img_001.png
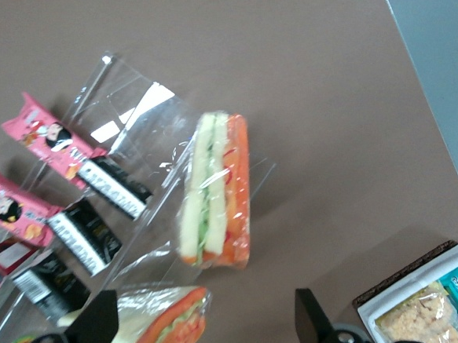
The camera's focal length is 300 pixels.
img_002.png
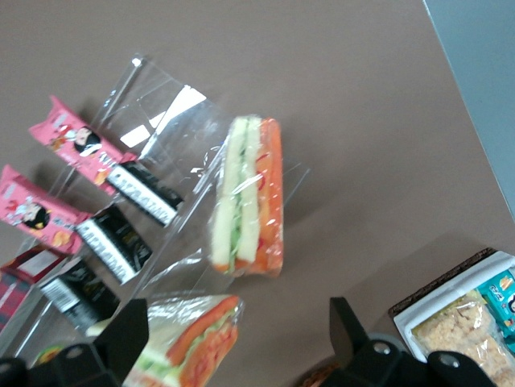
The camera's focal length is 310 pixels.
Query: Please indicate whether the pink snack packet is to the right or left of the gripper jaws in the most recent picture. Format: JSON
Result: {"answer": "left"}
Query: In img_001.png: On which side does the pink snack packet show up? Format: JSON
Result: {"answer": "left"}
